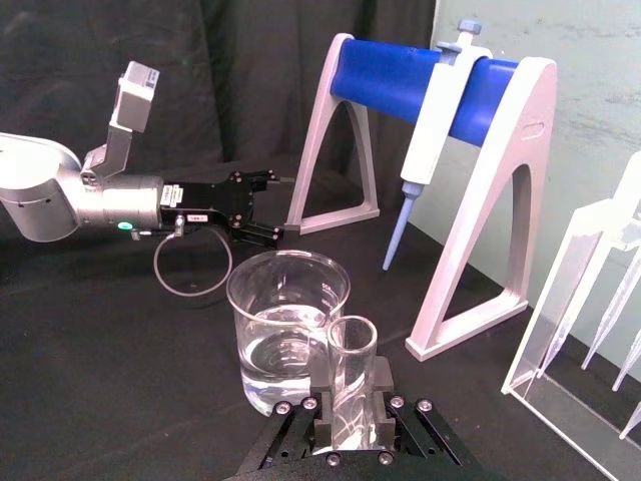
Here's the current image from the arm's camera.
- Checking: how far is point (366, 78) from my camera right now?
- about 18.0 inches
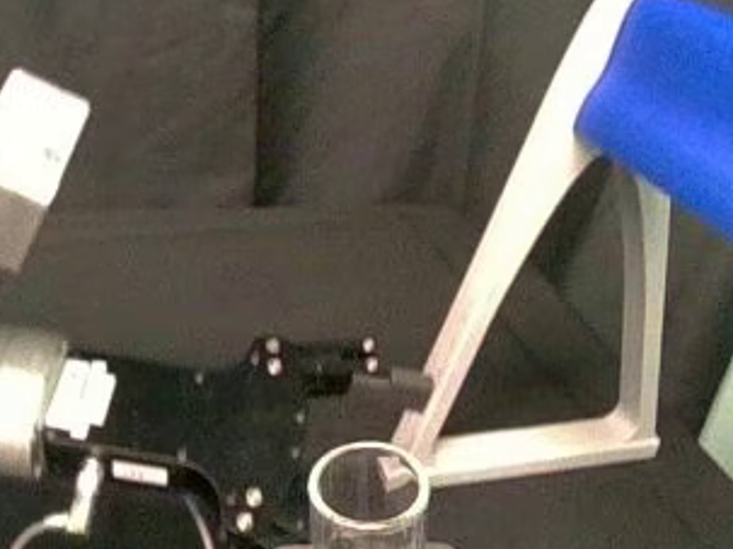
- Checking: how far is point (177, 206) from my camera right now?
- about 31.5 inches
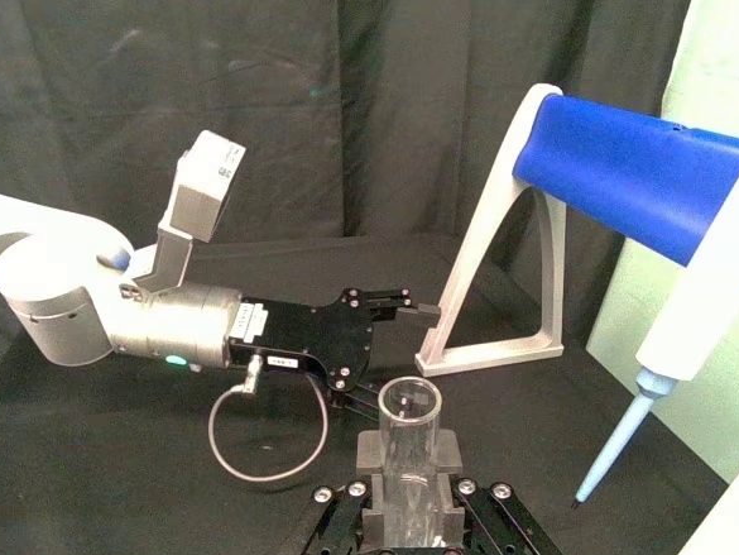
- Checking: how far is point (51, 85) from my camera right now?
- about 24.8 inches
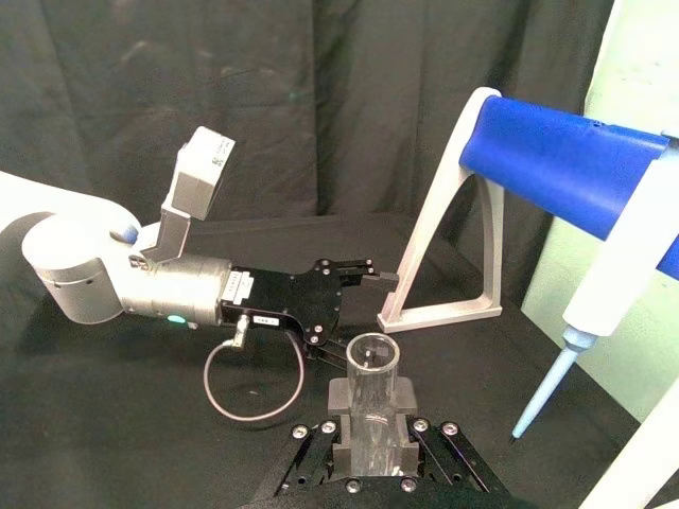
- Checking: how far is point (355, 118) from my camera right now?
- about 29.1 inches
